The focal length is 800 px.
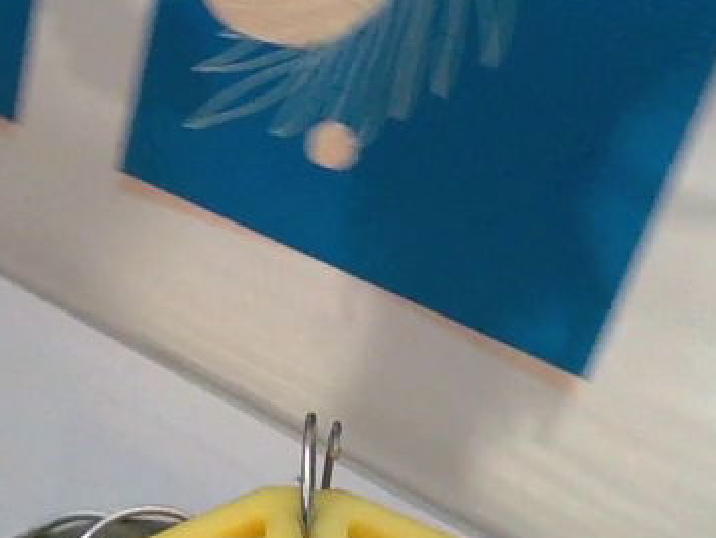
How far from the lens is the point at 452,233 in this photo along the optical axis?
22.42 inches

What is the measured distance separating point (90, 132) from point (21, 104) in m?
0.085

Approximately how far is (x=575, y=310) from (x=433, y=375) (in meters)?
0.114

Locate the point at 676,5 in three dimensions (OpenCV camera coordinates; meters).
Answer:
(0.191, -0.159, 0.486)

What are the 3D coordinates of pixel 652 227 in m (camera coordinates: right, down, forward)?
(0.186, -0.027, 0.517)

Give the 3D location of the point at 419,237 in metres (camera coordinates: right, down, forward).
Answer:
(0.044, -0.023, 0.579)

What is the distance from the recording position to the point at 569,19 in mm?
510

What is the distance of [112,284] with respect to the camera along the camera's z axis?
0.702 meters

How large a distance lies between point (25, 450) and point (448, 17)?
1.315 ft

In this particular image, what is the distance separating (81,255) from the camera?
710 mm

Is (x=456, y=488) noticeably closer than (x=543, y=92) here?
No

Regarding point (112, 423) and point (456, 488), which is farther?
point (456, 488)

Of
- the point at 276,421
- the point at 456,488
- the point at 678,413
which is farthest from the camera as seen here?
the point at 276,421

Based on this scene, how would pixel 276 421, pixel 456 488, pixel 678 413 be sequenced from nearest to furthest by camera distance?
pixel 678 413 < pixel 456 488 < pixel 276 421

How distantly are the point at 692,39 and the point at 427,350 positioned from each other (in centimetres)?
27.1

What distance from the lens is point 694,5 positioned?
18.97 inches

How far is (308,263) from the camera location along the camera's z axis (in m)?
0.620

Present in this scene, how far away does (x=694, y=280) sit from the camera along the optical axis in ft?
1.682

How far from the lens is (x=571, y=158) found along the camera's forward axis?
1.729 ft

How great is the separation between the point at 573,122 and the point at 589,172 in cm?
3.4

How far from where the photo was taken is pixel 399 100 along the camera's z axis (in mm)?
565

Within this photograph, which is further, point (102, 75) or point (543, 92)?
point (102, 75)

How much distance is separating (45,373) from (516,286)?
35.4cm
